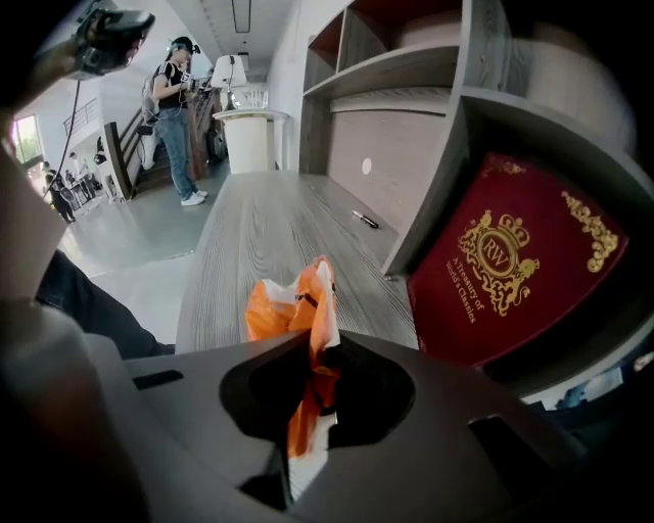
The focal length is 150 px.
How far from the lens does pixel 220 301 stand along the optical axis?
7.46 inches

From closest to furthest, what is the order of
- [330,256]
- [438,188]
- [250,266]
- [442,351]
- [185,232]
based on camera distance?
[442,351] → [438,188] → [250,266] → [330,256] → [185,232]

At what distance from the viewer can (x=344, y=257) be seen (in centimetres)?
28.1

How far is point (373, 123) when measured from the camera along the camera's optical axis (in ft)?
1.126

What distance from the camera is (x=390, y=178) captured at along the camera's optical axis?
35.1cm

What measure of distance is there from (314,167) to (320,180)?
0.109m

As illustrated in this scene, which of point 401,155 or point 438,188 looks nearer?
point 438,188

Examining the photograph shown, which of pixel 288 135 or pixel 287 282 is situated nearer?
pixel 287 282

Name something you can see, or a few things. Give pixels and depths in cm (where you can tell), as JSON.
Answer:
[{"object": "dark red book", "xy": [515, 269]}, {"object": "small dark pen", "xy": [365, 219], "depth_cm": 38.6}, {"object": "person", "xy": [182, 123]}]

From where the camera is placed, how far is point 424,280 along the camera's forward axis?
0.633ft

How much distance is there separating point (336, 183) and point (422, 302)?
56.0cm

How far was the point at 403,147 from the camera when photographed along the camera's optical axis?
0.289 meters

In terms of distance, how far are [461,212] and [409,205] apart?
196mm

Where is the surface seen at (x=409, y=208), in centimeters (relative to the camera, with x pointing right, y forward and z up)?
(19.8, 32.0, 11.0)

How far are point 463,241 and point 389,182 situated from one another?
28.7cm

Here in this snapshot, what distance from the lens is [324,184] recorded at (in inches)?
22.62

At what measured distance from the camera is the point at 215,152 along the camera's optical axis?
2.625 meters

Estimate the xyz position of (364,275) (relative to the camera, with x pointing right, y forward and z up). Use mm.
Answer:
(69, 255, -32)
